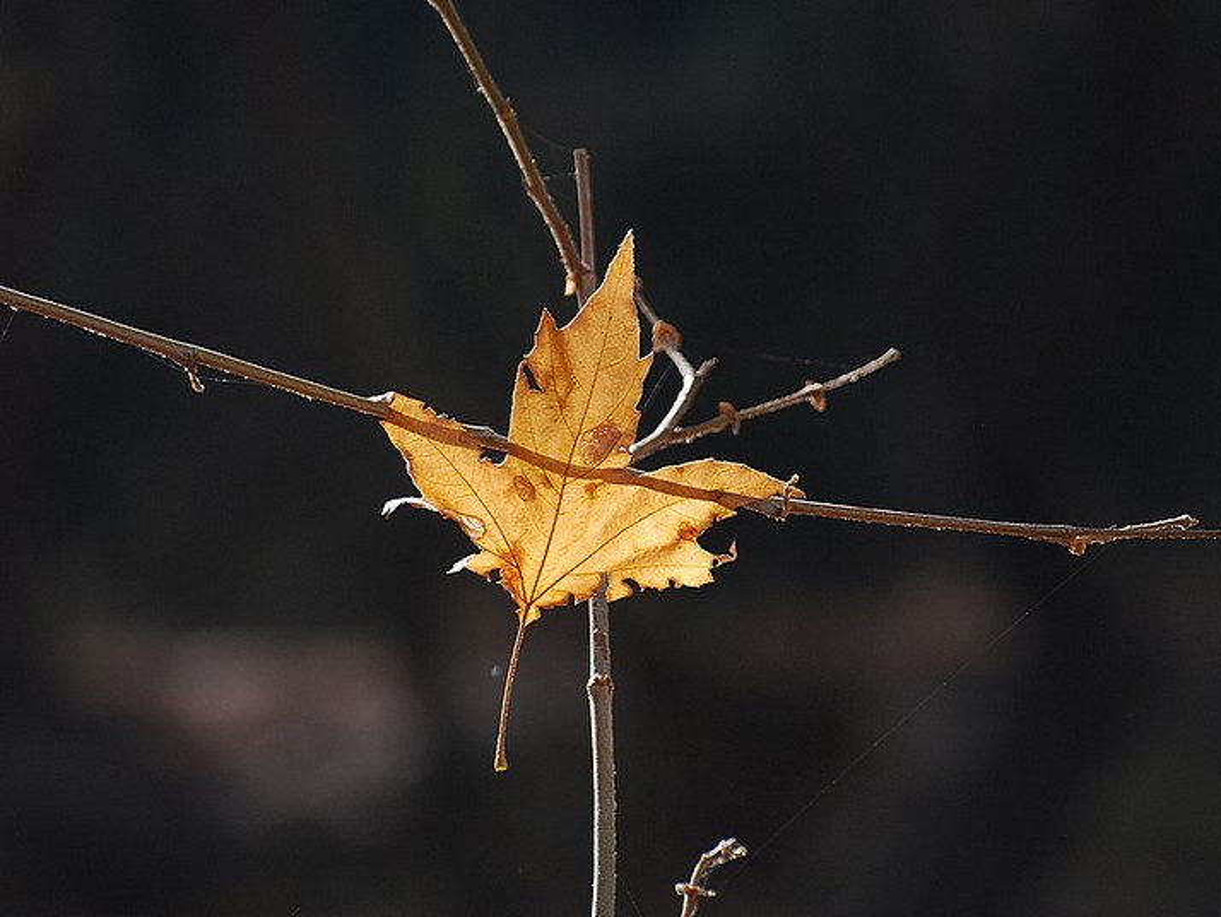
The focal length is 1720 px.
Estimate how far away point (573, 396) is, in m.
0.397
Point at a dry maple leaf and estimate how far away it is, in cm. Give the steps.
Pixel: (572, 476)
Edge pixels: (505, 763), (628, 235)
Span in the image = sqrt((628 - 505)^2 + (763 - 235)^2) = 542 px
True span ≈ 12.7 cm
Depth = focal length * true span / span in the image = 1720 * 12.7 / 542 = 40.3 cm
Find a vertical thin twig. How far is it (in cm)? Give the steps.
Pixel: (585, 219)
Edge pixels: (580, 147), (590, 291)
Span in the image = sqrt((590 - 580)^2 + (291 - 147)^2) = 144 px
True span ≈ 4.2 cm
Depth = focal length * true span / span in the image = 1720 * 4.2 / 144 = 50.2 cm
